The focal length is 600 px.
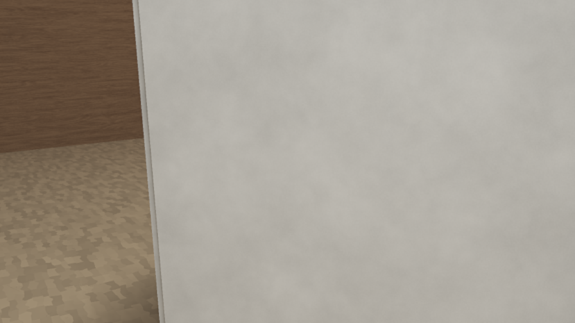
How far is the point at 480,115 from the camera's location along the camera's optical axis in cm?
44.1

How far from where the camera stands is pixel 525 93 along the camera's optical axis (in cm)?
42.9

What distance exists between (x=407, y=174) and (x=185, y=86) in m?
0.197

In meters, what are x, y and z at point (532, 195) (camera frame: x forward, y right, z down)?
(0.441, 0.180, 0.025)

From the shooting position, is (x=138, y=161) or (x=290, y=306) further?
(x=138, y=161)

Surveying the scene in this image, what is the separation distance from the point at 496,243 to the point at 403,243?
70mm

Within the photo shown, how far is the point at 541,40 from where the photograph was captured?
420 millimetres

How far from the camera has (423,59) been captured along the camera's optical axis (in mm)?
445

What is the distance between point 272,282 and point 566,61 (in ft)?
0.942

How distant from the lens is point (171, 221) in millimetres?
532

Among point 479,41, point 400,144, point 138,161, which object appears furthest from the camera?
point 138,161

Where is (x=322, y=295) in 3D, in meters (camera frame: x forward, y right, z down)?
(0.504, 0.029, 0.113)

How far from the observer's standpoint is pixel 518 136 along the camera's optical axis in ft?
1.430

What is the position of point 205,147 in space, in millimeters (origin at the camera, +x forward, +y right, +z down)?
(509, -69, -12)

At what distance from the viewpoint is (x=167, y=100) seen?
51.1 centimetres

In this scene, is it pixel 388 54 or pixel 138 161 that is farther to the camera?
pixel 138 161

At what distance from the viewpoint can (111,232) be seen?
5.390ft

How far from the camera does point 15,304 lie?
117.9cm

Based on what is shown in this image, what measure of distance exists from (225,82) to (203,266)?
16.4cm

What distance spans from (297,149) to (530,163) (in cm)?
17.6

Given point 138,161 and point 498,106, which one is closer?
point 498,106

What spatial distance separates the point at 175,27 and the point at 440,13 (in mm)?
213

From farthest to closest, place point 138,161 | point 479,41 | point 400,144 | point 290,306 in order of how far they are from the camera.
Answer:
point 138,161 → point 290,306 → point 400,144 → point 479,41
